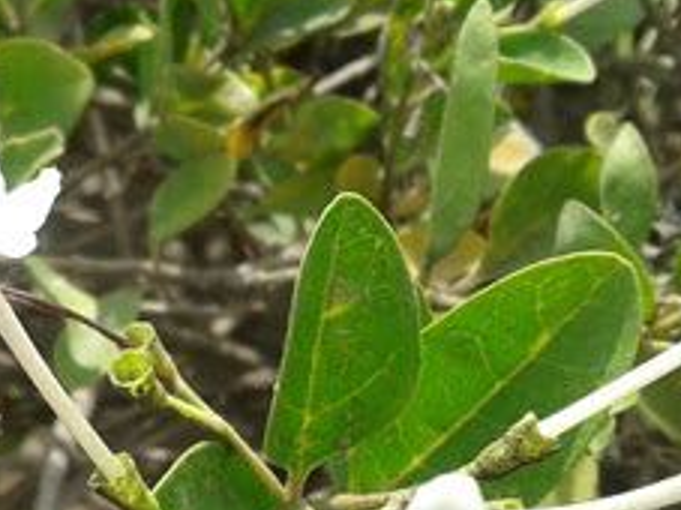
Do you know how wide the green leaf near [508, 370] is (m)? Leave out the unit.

0.02

